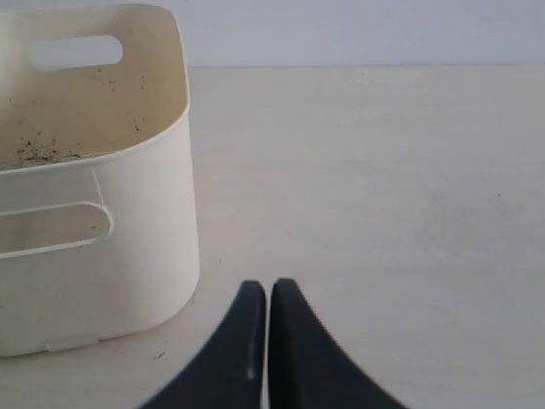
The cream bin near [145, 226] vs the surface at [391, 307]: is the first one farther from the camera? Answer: No
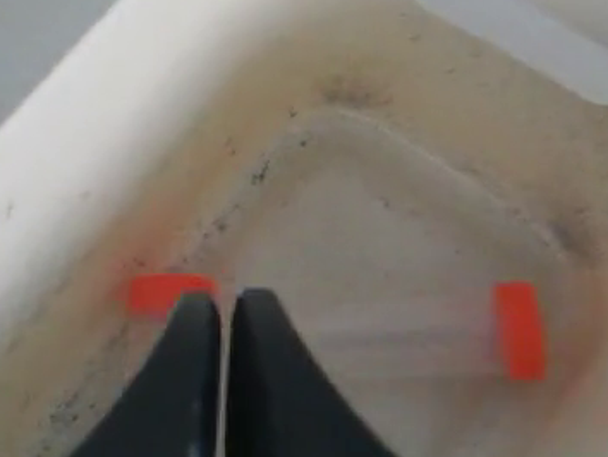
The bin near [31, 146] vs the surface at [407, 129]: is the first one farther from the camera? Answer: No
